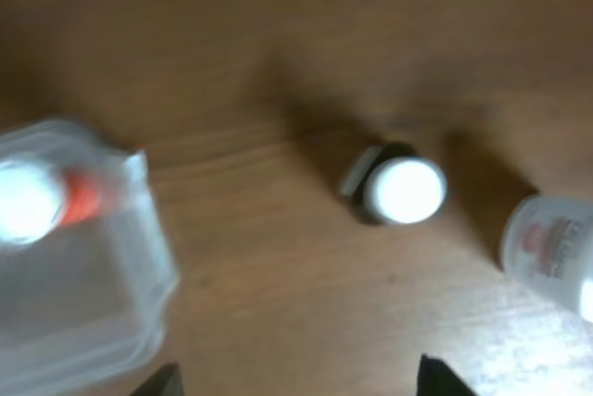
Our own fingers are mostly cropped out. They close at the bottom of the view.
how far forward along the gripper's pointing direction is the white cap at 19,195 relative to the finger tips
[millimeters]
The white cap at 19,195 is 104 millimeters ahead.
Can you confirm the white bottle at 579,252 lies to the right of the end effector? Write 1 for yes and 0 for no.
1
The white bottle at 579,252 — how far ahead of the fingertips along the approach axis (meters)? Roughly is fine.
Close to 0.14 meters.
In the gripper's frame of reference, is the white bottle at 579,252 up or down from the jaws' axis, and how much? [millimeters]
It's 47 millimeters down.
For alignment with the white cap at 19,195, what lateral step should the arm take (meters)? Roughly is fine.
Close to 0.11 meters left.
